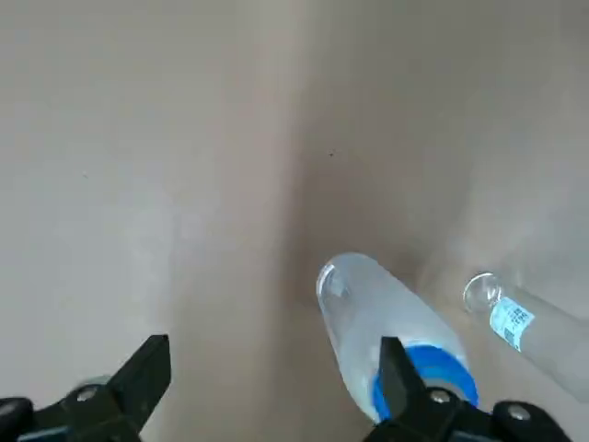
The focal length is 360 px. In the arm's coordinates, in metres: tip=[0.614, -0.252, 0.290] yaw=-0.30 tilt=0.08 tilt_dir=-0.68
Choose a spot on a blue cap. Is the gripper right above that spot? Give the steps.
Blue cap: at (433, 361)
Spot straight below the gripper: (276, 231)
Offset right in the picture ≈ 0.095 m
Offset up in the picture ≈ -0.043 m
Picture right, in the arm's axes = (cos(yaw), sin(yaw)) = (cos(-0.30), sin(-0.30)) = (0.955, -0.296)
Picture up, in the arm's axes = (-sin(yaw), cos(yaw)) = (0.296, 0.955)
Move = offset right * picture right + offset up * picture up = 0.095 * (0.955, -0.296) + (-0.043) * (0.296, 0.955) = (0.078, -0.069) m
Goal = tip + move = (0.614, -0.252) + (0.078, -0.069) = (0.692, -0.321) m
Length of the move = sqrt(0.078^2 + (-0.069)^2) = 0.104 m
Lined up (within 0.02 m)? 0.104 >= 0.02, so no
